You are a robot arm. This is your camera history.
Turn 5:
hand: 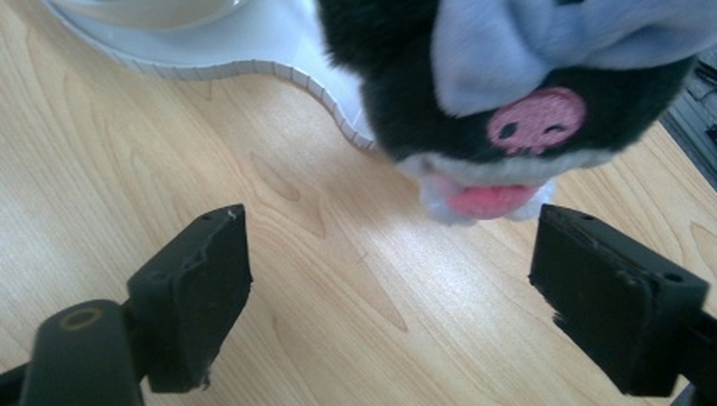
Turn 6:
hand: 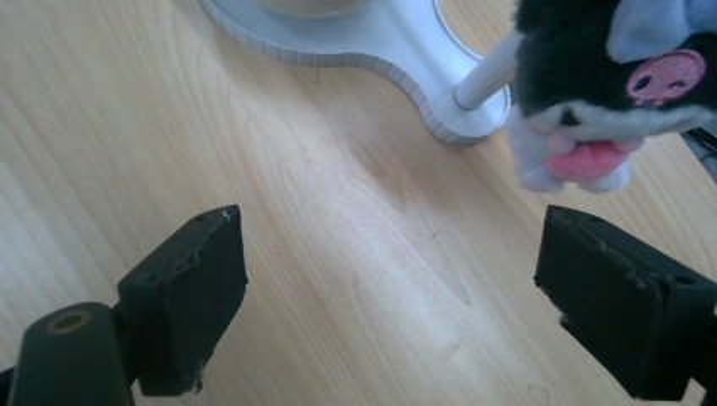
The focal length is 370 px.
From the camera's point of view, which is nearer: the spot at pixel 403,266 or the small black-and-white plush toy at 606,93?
The small black-and-white plush toy at 606,93.
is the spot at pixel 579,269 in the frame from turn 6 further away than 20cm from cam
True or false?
False.
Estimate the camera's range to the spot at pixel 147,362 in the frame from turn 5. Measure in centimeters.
6.6cm.
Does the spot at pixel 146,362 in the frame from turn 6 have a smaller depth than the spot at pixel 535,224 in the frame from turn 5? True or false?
True.
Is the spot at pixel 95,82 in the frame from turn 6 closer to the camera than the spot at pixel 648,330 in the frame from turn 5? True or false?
False.
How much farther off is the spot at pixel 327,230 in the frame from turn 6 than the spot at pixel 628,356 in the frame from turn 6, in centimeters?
15.6cm.
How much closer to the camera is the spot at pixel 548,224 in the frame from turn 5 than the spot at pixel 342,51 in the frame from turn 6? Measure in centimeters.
14.2cm.
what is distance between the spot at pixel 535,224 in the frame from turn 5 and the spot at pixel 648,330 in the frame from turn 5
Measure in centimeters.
17.4cm.
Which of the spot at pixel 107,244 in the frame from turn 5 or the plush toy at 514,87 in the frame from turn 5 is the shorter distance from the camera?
The plush toy at 514,87 in the frame from turn 5.
